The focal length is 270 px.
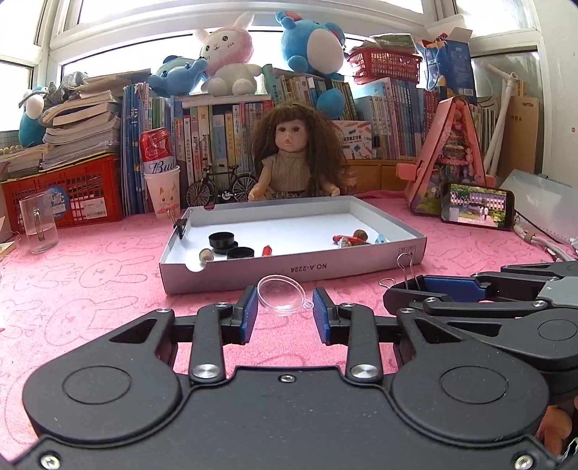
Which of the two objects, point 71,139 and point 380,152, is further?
point 380,152

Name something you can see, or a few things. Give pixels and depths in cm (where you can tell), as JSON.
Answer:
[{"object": "clipped-on binder clip", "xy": [181, 228], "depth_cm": 35.4}, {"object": "doll", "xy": [293, 159], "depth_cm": 52.6}, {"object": "glass mug", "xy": [38, 226]}, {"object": "shallow white box", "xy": [361, 264], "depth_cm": 28.3}, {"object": "phone", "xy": [477, 210], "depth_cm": 42.4}, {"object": "paper cup", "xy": [164, 191], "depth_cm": 49.2}]

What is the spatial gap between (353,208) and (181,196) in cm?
38.0

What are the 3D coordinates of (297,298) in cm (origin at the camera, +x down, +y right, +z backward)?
(6.5, 0.9, -24.2)

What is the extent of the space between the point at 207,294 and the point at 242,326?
0.527ft

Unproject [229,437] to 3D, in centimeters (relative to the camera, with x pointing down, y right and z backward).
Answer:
(4.0, -1.1, -3.9)

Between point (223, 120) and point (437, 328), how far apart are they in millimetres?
613

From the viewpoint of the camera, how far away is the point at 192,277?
246 millimetres

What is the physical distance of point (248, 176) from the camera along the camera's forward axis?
1.980 ft

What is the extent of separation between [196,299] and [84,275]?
181 mm

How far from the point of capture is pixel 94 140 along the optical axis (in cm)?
44.5

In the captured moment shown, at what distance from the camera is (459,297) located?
155 millimetres

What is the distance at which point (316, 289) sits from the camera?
0.468ft

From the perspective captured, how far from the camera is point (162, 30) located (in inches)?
22.89

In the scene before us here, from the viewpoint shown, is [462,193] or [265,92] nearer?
[462,193]

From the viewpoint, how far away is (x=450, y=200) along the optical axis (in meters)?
0.447

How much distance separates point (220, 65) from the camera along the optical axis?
1.933 feet

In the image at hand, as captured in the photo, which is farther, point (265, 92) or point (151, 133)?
point (265, 92)
